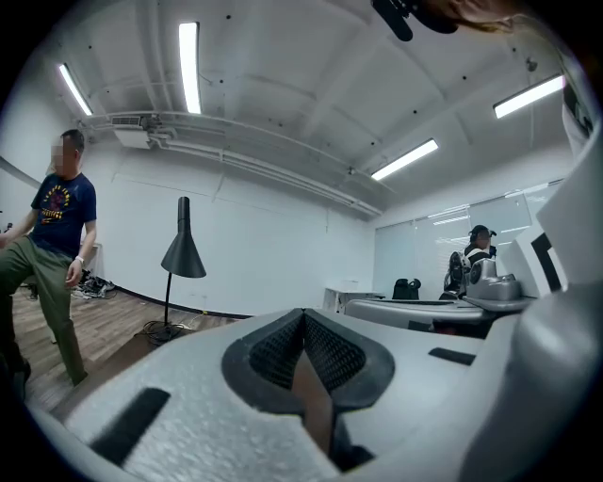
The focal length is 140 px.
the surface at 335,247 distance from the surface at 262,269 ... 171cm.
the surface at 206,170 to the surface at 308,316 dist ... 325cm.
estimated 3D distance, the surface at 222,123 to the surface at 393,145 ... 324cm.
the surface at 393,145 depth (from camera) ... 205cm.
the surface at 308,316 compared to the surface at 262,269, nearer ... The surface at 308,316.
